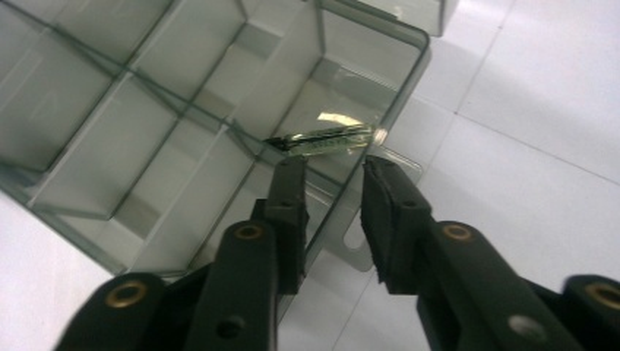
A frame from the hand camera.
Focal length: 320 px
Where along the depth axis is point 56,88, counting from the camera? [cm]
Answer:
Somewhere near 15.0 centimetres.
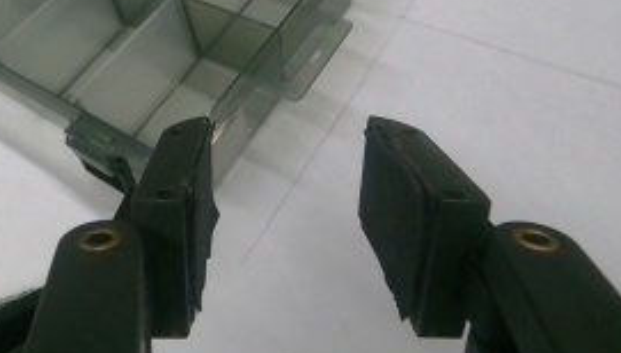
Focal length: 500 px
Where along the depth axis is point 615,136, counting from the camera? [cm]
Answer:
Somewhere near 20.3 centimetres.
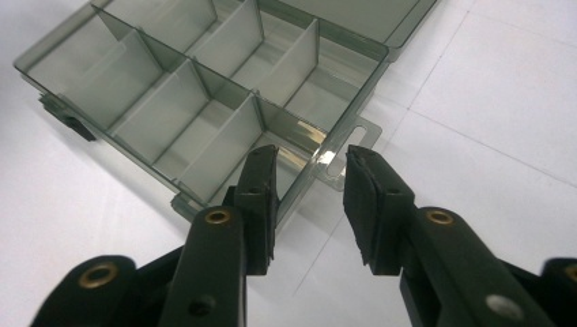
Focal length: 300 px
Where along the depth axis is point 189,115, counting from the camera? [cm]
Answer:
Somewhere near 20.2 centimetres.
